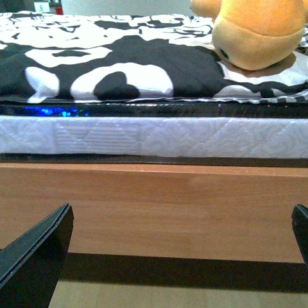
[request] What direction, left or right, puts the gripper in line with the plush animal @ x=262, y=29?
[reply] right
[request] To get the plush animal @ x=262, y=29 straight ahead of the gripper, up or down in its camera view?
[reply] up
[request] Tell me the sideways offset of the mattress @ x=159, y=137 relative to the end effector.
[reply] left by 0.8 cm
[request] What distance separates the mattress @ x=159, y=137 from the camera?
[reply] about 31.5 cm
